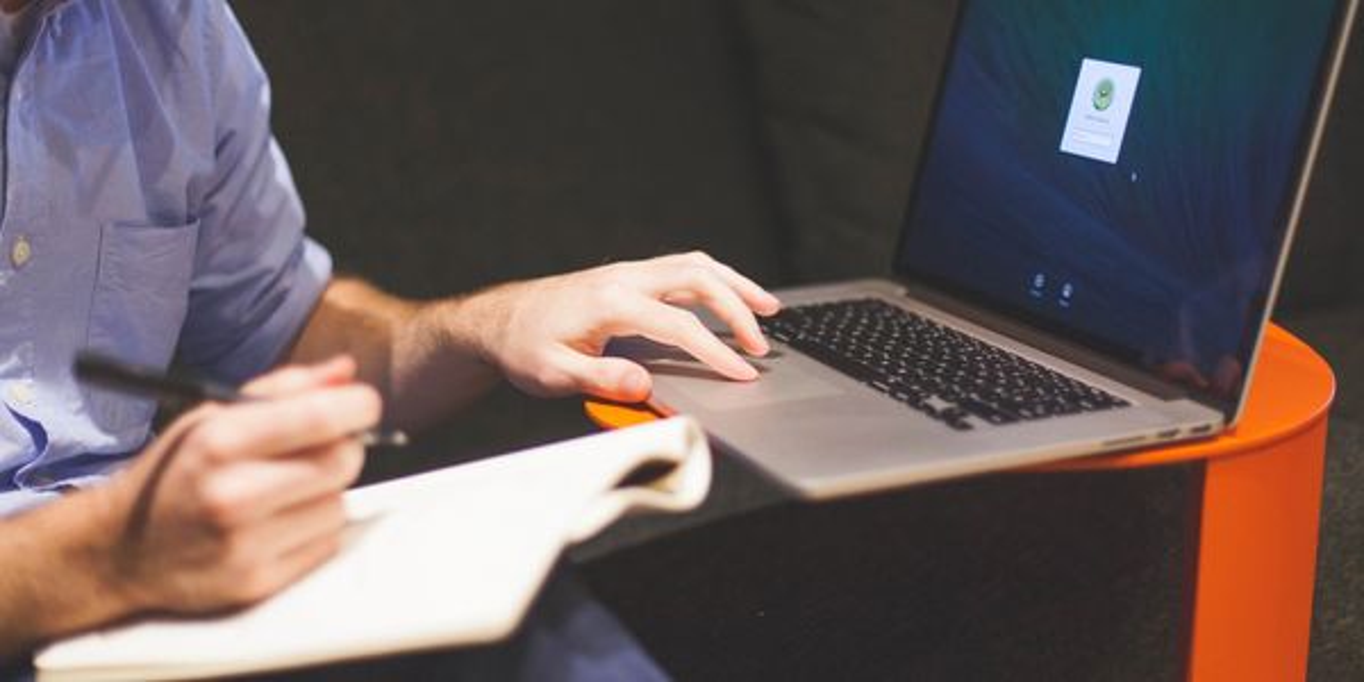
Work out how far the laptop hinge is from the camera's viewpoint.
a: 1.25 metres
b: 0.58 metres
a
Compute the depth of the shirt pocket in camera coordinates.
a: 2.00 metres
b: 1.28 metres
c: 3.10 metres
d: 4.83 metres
b
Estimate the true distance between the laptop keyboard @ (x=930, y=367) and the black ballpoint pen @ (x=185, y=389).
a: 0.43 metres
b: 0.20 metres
a
